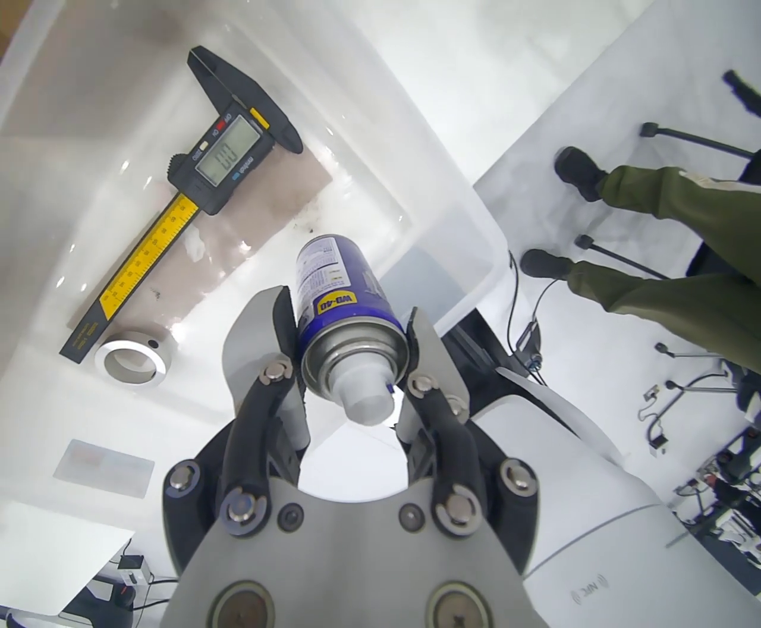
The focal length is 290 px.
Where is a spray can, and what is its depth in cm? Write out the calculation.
Position in the image: (352, 341)
Endpoints: (299, 331), (401, 328)
Apparent size = √((401 − 299)² + (331 − 328)²) = 102 px
Real size ≈ 4.0 cm
Distance from the camera = focal length × real size / apparent size = 290 × 4.0 / 102 = 11.4 cm
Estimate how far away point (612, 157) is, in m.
1.002
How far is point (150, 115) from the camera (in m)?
0.154
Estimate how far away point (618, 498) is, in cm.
28.9
